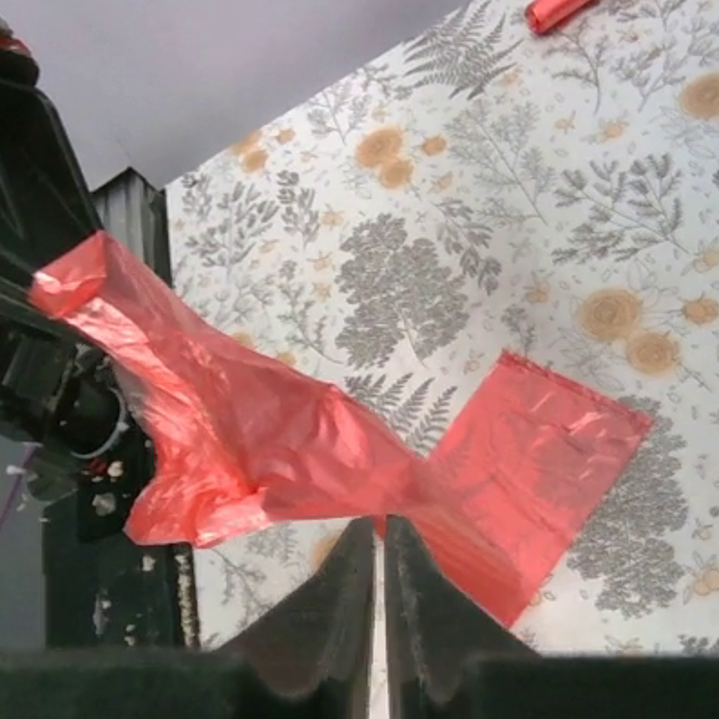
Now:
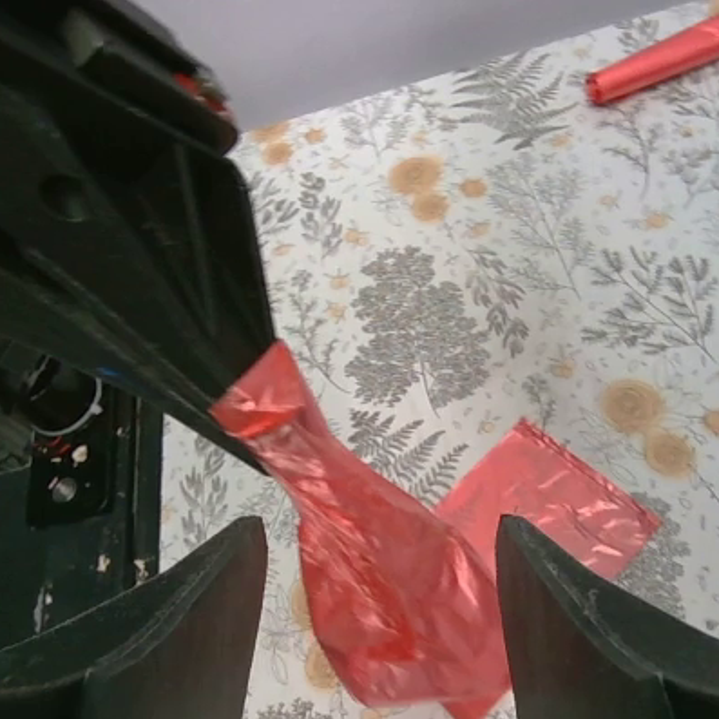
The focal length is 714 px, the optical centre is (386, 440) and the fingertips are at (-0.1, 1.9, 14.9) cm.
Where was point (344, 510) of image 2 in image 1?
[170, 371]
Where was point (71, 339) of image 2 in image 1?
out of view
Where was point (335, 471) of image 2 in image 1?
[156, 334]
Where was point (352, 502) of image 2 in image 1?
[178, 362]
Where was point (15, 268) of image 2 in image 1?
out of view
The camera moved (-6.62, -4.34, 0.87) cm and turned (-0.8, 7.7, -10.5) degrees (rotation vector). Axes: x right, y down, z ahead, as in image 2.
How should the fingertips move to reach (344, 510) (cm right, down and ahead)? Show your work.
In image 1: (170, 371)
Lens distortion: small
With the camera's turn undone = (170, 371) rotated by (0.8, -7.7, 10.5) degrees = (79, 308)
Parallax in x = 79 - 344 = -265 px
Pixels from centre = 79 - 386 = -307 px
Depth = (focal length · move right - pixels from centre · move ahead) / parallax = (714 · (-6.62) - (-307) · 0.87) / (-265) = (-4726.68 - (-267.09)) / (-265) = -4459.59 / (-265) = 16.8 cm
Right of the camera = (x - centre x) · depth / focal length = (344 - 386) · 16.8 / 714 = -1.0 cm
Down from the camera = (y - centre y) · depth / focal length = (510 - 440) · 16.8 / 714 = 1.6 cm
Offset = (right, down, depth) - fingertips = (-1.0, 1.6, 16.8) - (-0.1, 1.9, 14.9) = (-0.9, -0.3, 1.9) cm
Between the fingers? maybe
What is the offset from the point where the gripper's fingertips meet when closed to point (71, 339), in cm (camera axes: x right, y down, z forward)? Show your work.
In image 1: out of view, so can't triangulate
Depth ≈ 14.6 cm
Right of the camera = (x - centre x) · depth / focal length = (71 - 386) · 14.6 / 714 = -6.4 cm
Down from the camera = (y - centre y) · depth / focal length = (339 - 440) · 14.6 / 714 = -2.1 cm
Offset = (right, down, depth) - fingertips = (-6.4, -2.1, 14.6) - (-0.1, 1.9, 14.9) = (-6.3, -4.0, -0.3) cm
Between the fingers? no
